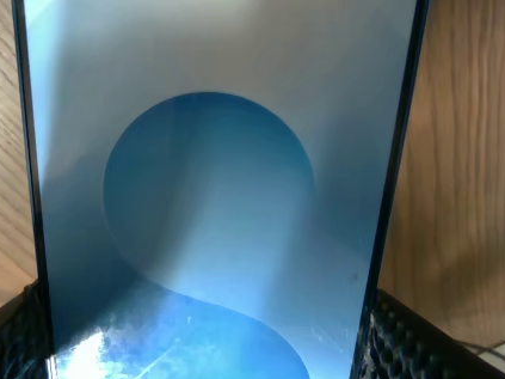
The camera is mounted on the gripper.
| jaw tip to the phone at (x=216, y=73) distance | 5.8 cm |
